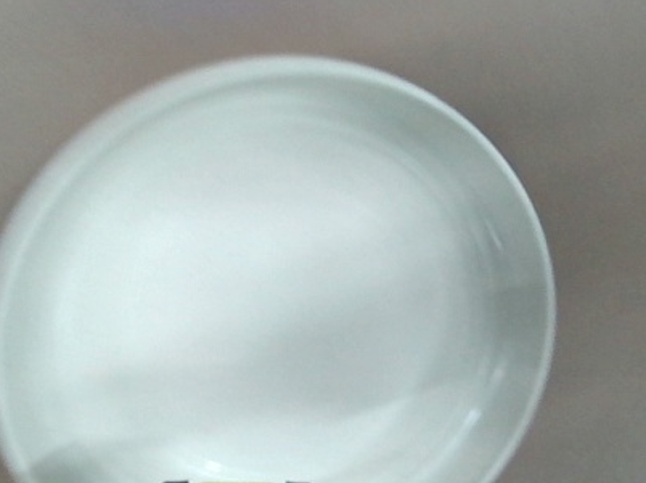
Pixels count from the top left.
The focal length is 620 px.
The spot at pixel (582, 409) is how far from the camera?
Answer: About 27.8 cm
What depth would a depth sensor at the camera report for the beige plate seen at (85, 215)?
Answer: About 19.3 cm
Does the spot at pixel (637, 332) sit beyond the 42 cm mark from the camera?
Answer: No
